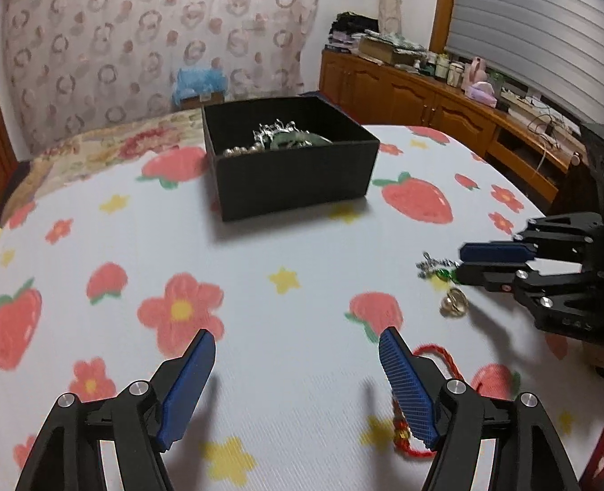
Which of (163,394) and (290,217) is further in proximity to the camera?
(290,217)

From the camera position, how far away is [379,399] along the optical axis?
0.403 feet

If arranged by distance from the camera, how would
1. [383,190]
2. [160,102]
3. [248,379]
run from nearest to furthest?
1. [248,379]
2. [383,190]
3. [160,102]

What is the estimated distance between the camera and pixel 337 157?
196 mm

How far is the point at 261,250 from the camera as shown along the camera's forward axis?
18.7 centimetres

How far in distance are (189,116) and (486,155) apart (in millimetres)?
1388

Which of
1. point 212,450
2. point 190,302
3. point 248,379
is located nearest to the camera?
point 212,450

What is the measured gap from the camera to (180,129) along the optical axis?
0.983 meters

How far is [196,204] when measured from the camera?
0.217 m

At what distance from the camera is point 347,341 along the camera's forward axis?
5.73 inches

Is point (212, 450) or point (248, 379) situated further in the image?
point (248, 379)

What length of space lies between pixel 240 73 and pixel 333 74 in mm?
710

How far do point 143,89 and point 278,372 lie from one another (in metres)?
2.054

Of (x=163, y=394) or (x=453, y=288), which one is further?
(x=453, y=288)

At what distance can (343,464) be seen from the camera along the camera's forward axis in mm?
98

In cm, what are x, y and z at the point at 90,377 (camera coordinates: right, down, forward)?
(-12.2, 7.4, 10.9)

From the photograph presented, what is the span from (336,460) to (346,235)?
0.497 feet

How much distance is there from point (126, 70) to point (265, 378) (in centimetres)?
205.0

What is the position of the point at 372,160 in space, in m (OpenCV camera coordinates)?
(0.057, -0.069, 0.210)

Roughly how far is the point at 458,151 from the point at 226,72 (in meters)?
1.880

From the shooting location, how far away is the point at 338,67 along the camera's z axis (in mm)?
1768

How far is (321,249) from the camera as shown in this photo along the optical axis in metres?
0.192

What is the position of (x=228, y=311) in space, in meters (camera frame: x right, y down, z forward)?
(-0.043, 0.038, 0.152)
